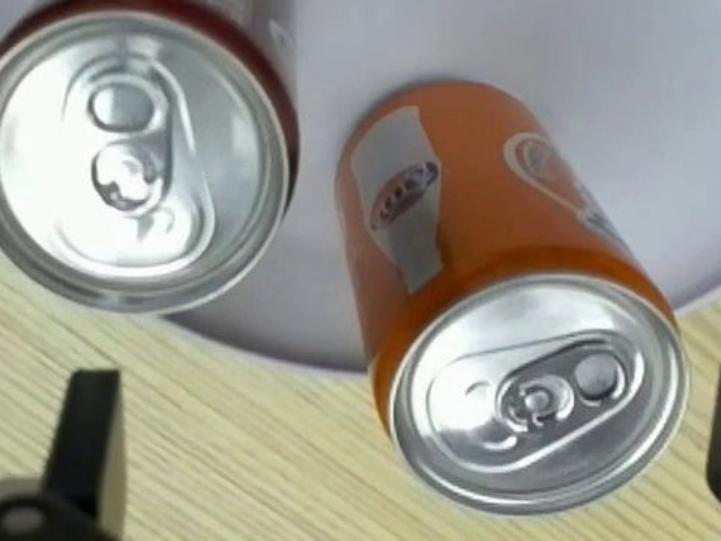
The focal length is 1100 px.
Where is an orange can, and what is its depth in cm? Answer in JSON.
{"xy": [479, 188], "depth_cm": 21.7}
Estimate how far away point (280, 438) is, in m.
0.33
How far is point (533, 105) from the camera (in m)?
0.28
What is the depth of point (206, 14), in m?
0.18
